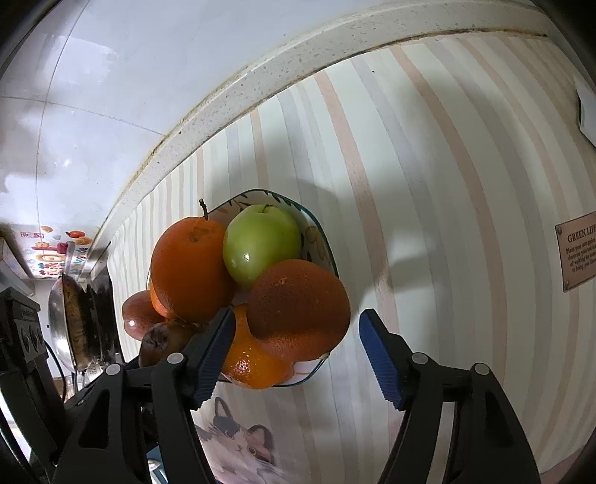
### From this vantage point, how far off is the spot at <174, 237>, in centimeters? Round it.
15 cm

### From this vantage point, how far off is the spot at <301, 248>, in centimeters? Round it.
15 cm

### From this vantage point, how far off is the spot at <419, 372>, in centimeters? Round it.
6 cm

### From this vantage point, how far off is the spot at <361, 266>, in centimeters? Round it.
16 cm

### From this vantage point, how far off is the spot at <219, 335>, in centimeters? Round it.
9 cm

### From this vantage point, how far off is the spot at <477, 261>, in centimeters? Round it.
12 cm

